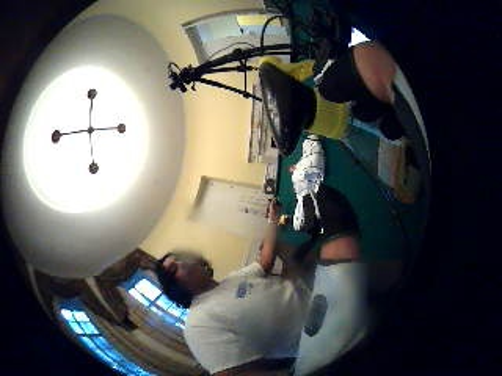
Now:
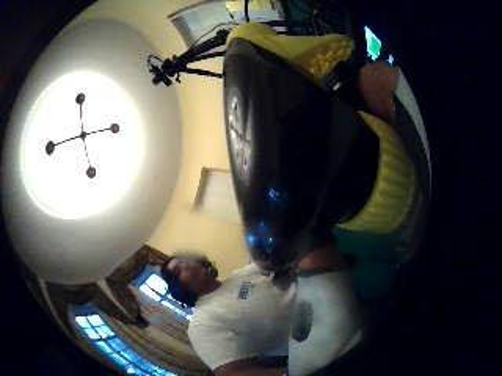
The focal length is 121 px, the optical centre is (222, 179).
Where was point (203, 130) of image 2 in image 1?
[206, 139]
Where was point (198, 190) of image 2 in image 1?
[196, 198]
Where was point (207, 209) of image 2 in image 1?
[204, 218]
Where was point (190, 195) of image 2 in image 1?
[188, 202]
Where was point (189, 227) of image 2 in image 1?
[184, 234]
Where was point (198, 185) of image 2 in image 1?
[196, 194]
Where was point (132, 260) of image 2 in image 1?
[123, 263]
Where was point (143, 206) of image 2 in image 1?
[141, 208]
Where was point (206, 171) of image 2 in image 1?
[205, 181]
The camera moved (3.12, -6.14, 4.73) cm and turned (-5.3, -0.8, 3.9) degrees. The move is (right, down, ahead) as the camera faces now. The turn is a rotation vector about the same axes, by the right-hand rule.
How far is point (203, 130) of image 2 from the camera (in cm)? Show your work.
Same point in image 1: (206, 139)
Lens distortion: small
Corrected for the turn = (206, 139) rotated by (5.3, 0.8, -3.9) degrees = (204, 127)
Parallax in y = 127 - 130 = -3 px, too small to triangulate
Depth by eye ≈ 364.9 cm
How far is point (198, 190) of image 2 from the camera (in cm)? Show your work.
Same point in image 1: (196, 198)
Lens distortion: small
Corrected for the turn = (196, 198) rotated by (5.3, 0.8, -3.9) degrees = (199, 188)
Parallax in y = 188 - 190 = -2 px, too small to triangulate
Depth by eye ≈ 375.0 cm
